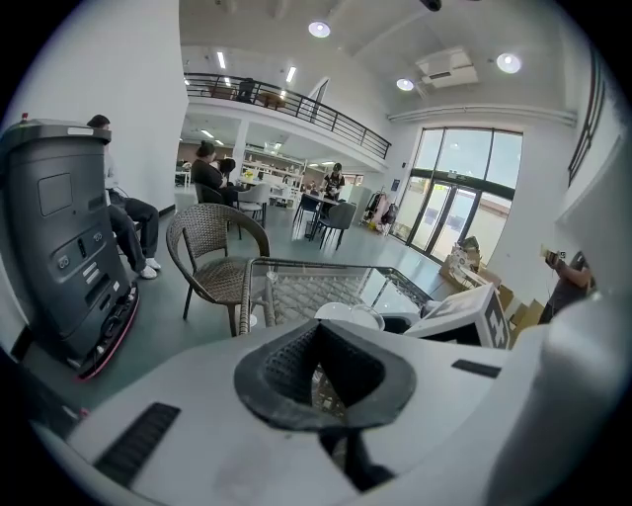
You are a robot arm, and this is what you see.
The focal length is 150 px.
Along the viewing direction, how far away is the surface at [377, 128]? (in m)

4.31 m

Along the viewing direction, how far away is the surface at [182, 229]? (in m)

0.51 m

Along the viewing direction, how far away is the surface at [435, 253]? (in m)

3.77 m

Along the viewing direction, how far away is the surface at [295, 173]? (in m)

4.14 m

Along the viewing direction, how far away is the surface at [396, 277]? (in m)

0.57 m

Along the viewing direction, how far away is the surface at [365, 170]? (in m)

5.67 m

